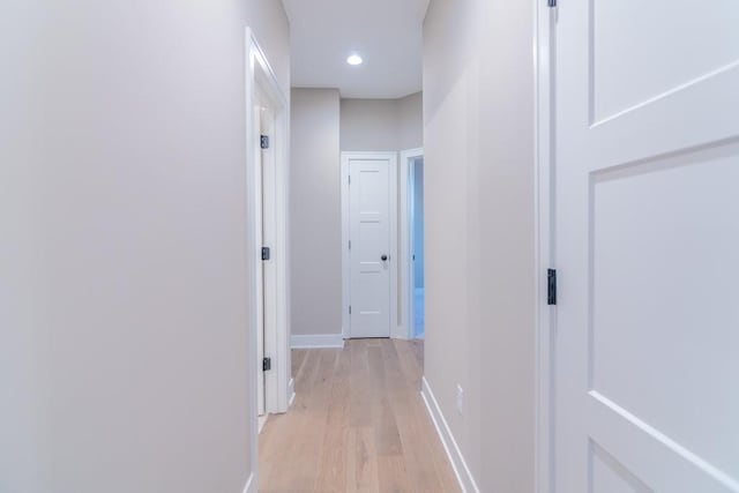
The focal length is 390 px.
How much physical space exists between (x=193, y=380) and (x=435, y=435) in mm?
1654

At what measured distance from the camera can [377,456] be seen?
6.99 feet

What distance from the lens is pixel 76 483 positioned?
69cm

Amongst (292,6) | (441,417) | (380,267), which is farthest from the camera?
(380,267)

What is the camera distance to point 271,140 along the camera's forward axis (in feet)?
8.68

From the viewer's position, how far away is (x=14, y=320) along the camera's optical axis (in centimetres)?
58

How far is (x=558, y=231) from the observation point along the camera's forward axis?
3.33 feet

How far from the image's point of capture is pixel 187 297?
3.78 ft

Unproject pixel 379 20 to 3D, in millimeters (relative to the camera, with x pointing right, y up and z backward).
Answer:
(75, 1723, -2955)

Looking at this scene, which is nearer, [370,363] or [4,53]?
[4,53]

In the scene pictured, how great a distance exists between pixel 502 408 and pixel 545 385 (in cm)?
36

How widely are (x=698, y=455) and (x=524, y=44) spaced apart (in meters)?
1.10

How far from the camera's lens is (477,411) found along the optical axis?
164 centimetres

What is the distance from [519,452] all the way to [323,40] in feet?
10.7

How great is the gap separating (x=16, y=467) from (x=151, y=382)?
0.36 metres

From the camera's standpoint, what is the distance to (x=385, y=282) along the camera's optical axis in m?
4.70

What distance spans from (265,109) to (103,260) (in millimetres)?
2099

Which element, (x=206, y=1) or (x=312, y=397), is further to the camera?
(x=312, y=397)

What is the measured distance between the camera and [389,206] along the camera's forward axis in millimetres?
4691

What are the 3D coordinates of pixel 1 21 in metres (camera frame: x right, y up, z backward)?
(-0.53, 0.32, -0.56)

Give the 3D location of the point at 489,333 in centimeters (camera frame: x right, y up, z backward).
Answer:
(47, -34, -151)

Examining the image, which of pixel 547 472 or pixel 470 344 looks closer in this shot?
pixel 547 472

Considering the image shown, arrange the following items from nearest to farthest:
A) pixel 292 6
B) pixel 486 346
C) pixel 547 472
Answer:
pixel 547 472
pixel 486 346
pixel 292 6
